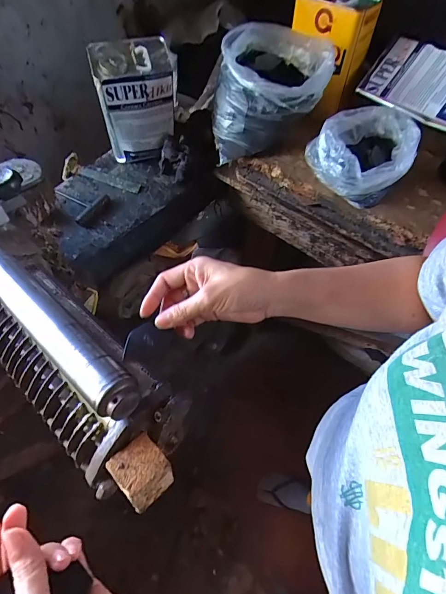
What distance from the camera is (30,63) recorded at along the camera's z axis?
0.979 metres

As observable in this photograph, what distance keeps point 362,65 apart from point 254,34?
0.346 m

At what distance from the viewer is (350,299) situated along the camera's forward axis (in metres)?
0.366

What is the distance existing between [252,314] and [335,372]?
114.6cm

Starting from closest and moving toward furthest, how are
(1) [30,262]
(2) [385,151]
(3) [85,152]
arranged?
(1) [30,262] → (2) [385,151] → (3) [85,152]

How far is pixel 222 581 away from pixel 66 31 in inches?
66.79

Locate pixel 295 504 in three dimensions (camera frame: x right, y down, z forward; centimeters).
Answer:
(22.8, 65.8, 110.4)

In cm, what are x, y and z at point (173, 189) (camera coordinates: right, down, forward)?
(-12.0, -26.1, 84.6)

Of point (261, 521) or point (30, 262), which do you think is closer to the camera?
point (30, 262)

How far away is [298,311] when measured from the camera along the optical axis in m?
0.363

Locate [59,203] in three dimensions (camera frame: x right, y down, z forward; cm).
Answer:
(-39.4, -22.4, 83.9)

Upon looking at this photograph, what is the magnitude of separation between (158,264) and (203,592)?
3.755ft

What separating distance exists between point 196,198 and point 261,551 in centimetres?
104.8

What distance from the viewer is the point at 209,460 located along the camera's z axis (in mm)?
1237

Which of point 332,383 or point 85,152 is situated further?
point 332,383

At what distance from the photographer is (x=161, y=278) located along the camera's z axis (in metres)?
0.360

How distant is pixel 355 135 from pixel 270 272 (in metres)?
0.588

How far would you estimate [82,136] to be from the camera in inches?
46.12

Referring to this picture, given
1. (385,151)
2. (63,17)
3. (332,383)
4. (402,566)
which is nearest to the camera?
(402,566)

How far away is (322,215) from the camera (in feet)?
2.465

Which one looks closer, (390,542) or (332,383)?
(390,542)

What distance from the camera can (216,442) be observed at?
1.291m

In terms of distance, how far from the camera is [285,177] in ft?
2.566
